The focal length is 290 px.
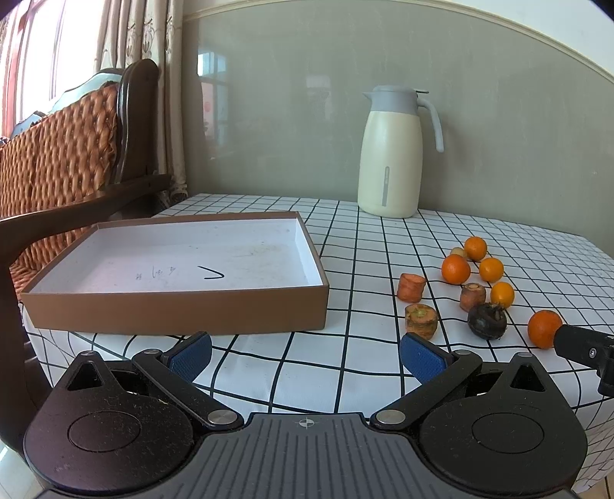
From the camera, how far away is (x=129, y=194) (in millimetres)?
531

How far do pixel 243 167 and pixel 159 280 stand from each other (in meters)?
0.488

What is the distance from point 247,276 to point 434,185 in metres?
0.535

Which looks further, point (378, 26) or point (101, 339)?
point (378, 26)

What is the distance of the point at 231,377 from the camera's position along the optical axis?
0.661 feet

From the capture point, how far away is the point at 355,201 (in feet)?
2.297

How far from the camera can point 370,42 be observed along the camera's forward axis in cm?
52.5

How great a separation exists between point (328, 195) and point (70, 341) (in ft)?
2.070

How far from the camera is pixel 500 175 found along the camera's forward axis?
0.590m

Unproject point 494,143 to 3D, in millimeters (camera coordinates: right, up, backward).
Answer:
(470, 305, -562)

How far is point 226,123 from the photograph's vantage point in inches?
26.52

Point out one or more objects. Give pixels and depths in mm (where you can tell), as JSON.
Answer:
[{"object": "empty brown box", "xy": [173, 265], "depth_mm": 351}, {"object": "woven cushion", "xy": [58, 161]}]

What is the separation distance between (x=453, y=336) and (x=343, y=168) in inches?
20.83

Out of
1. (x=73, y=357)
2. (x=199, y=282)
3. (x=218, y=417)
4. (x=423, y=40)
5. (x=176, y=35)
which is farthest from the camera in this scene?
(x=176, y=35)

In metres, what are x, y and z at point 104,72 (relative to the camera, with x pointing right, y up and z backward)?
(-0.598, 0.570, -0.542)

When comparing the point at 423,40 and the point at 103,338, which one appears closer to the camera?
the point at 103,338

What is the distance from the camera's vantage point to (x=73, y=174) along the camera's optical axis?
56.0 cm

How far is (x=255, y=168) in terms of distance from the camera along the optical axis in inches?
28.06
